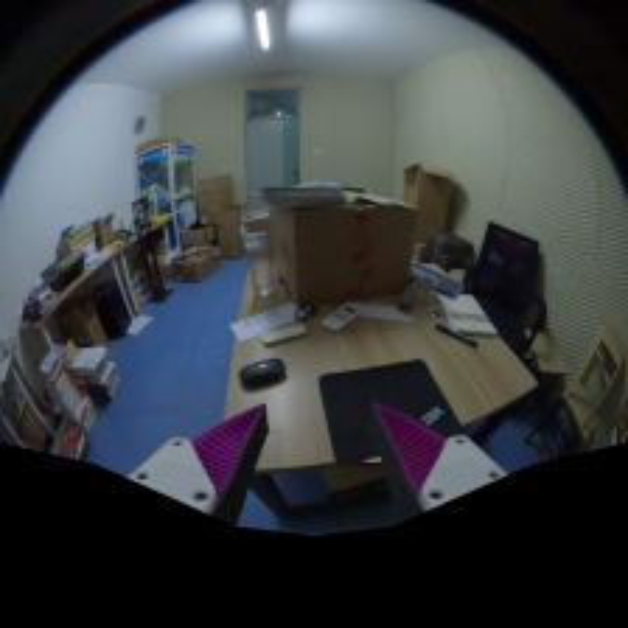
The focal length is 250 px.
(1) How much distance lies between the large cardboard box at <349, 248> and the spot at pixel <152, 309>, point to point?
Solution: About 2308 mm.
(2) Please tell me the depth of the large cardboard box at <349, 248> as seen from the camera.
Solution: About 692 mm.
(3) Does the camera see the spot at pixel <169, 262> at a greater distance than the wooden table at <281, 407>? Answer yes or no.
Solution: Yes.
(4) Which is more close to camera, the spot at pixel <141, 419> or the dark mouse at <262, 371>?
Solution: The dark mouse at <262, 371>.
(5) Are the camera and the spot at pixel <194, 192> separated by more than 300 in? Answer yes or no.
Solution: No.
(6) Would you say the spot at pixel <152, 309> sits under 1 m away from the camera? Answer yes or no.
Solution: No.
